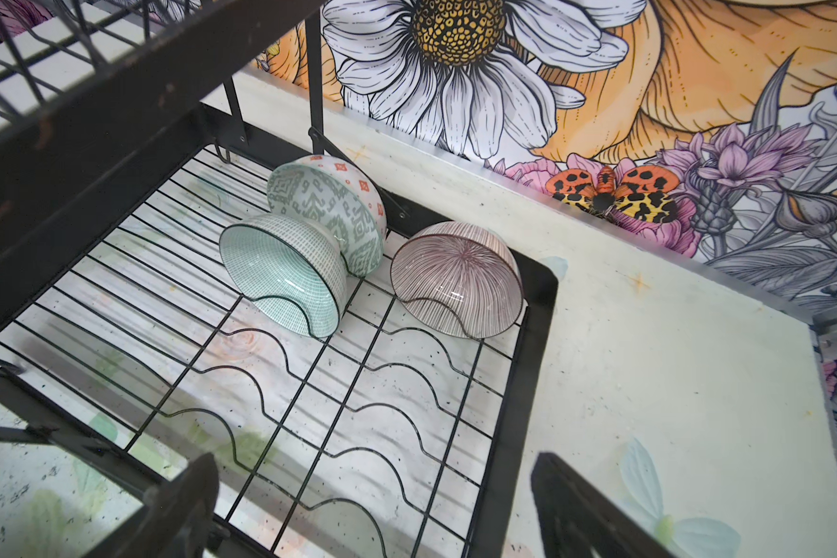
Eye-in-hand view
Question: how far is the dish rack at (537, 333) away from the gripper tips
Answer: Approximately 229 millimetres.

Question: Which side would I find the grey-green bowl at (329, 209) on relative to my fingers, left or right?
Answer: Left.

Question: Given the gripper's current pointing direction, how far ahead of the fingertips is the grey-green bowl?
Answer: Approximately 214 millimetres.

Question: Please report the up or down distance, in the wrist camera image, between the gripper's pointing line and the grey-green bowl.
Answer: Up 21 millimetres.

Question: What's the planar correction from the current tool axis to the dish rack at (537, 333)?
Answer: Right 141 millimetres / down 68 millimetres.

